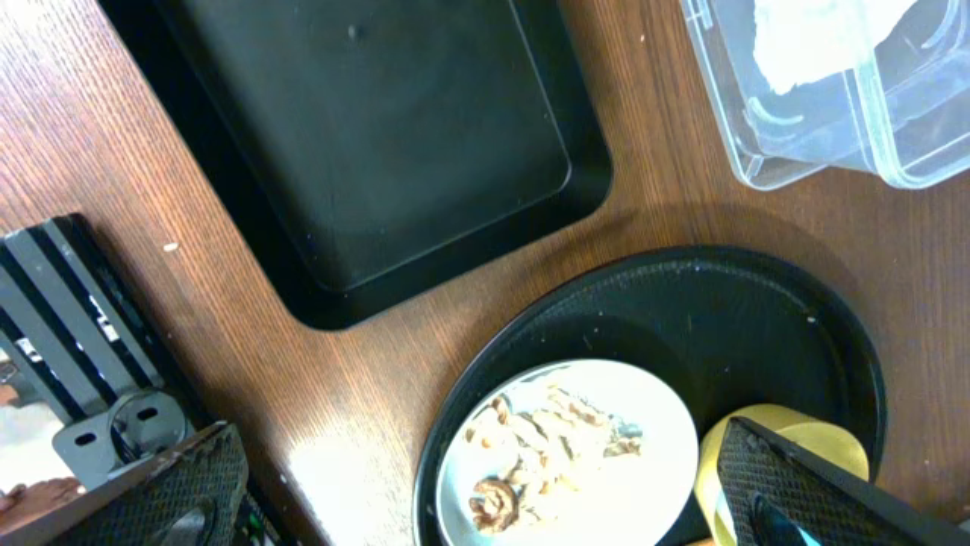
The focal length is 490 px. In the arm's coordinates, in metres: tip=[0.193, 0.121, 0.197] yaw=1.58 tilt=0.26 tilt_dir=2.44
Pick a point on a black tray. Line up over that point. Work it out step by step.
Black tray: pixel (385, 119)
Going straight down, the gripper lands at: (424, 241)
Offset right in the image ≈ -0.020 m
Offset up in the image ≈ 0.070 m
Image right, in the arm's axes = (cos(yaw), sin(yaw)) = (cos(1.58), sin(1.58)) = (-0.009, 1.000)
Image up, in the arm's axes = (-sin(yaw), cos(yaw)) = (-1.000, -0.009)
Move = offset right · image right + offset up · image up = -0.020 · (-0.009, 1.000) + 0.070 · (-1.000, -0.009) = (-0.070, -0.021) m
New position = tip + move = (0.193, 0.121) + (-0.070, -0.021) = (0.123, 0.100) m
Distance to move = √((-0.070)² + (-0.021)²) = 0.073 m
Lined up before moving (within 0.02 m)? 0.073 ≥ 0.02, so no
